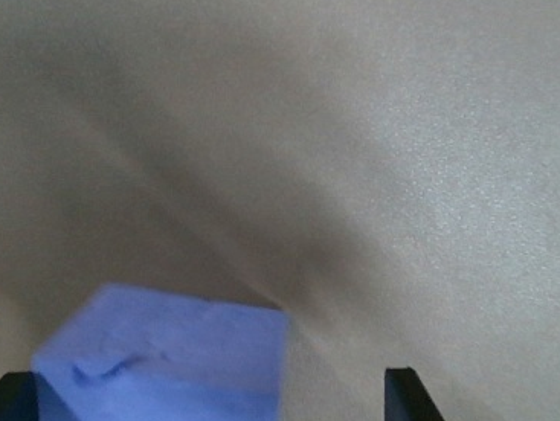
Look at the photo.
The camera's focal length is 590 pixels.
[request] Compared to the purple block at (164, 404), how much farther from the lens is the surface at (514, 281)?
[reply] approx. 5.9 centimetres
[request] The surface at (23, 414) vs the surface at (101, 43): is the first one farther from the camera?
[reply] no
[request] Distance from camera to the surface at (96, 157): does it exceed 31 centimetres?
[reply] no
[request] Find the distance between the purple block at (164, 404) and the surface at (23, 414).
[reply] approx. 3.5 centimetres
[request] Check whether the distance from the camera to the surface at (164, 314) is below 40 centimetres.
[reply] yes
